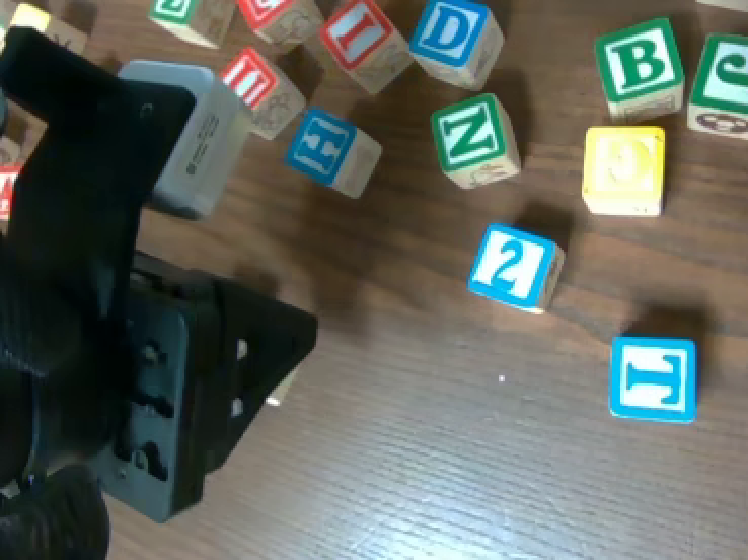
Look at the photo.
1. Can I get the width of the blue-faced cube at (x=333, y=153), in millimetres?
41 mm
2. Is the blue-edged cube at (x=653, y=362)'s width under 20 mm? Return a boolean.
false
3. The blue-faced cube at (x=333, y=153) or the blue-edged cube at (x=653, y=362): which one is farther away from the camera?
the blue-faced cube
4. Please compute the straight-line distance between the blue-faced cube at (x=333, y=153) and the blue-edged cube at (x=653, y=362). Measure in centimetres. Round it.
17 cm
